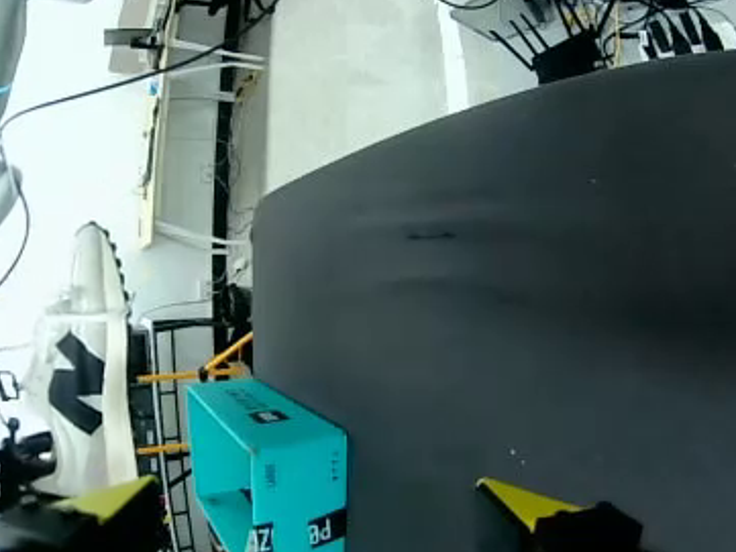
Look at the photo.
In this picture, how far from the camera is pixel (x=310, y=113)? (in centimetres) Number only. 230.3
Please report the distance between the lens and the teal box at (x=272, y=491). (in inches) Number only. 20.9
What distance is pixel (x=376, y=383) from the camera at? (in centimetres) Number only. 56.2
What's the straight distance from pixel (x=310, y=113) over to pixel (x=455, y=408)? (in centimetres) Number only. 218.1
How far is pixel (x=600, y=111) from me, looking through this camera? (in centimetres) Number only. 31.2
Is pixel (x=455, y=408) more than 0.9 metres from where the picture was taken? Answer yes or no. no
